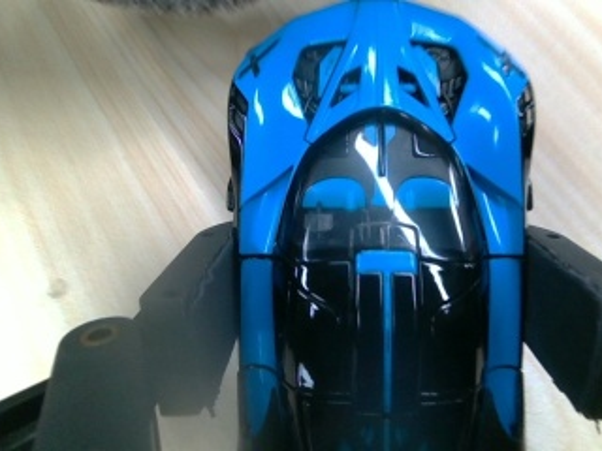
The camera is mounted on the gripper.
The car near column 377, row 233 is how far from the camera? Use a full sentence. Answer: The camera is separated from the car near column 377, row 233 by 7.3 centimetres.
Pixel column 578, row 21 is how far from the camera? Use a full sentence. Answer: The camera is separated from pixel column 578, row 21 by 15.5 centimetres.
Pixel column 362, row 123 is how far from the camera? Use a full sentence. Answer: The camera is separated from pixel column 362, row 123 by 7.8 centimetres.
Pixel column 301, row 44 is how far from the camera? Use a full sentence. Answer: The camera is separated from pixel column 301, row 44 by 8.4 centimetres.
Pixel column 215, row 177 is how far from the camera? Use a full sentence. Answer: The camera is separated from pixel column 215, row 177 by 14.7 centimetres.
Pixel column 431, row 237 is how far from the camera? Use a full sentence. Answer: The camera is separated from pixel column 431, row 237 by 7.3 centimetres.
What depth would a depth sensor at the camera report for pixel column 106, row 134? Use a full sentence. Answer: Pixel column 106, row 134 appears at a camera distance of 15.7 centimetres.
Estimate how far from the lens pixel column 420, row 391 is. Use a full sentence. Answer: The image puts pixel column 420, row 391 at a depth of 7.0 centimetres.
